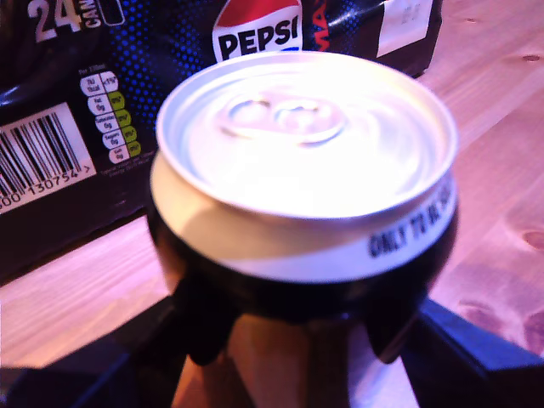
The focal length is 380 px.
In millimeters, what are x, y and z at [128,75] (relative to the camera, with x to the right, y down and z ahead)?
(-63, -56, 163)

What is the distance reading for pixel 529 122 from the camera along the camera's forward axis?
283 mm

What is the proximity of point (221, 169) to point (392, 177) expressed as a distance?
1.08 inches

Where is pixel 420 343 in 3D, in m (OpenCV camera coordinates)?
(0.038, 0.036, 0.104)

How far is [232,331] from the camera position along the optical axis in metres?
0.07

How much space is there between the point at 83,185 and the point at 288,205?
0.476ft

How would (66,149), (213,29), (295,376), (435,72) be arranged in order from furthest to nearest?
(435,72) > (213,29) > (66,149) > (295,376)

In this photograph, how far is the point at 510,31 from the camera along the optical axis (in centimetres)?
41.3

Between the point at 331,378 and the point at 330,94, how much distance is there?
0.06 metres

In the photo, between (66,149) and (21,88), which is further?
(66,149)

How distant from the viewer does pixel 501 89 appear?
31.8 cm

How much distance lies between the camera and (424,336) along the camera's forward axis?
101 millimetres

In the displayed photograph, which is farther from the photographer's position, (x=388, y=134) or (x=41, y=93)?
(x=41, y=93)

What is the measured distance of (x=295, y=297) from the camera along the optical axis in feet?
0.20

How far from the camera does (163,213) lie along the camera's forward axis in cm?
6.7

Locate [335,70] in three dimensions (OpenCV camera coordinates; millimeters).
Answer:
(12, -30, 84)

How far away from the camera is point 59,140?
0.511 ft

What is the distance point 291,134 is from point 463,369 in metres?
0.06

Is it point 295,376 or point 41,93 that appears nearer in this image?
point 295,376

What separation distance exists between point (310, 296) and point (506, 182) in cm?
22.1

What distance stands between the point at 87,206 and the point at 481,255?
192mm

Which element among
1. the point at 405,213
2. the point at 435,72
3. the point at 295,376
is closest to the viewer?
the point at 405,213

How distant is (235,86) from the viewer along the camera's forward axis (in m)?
0.08
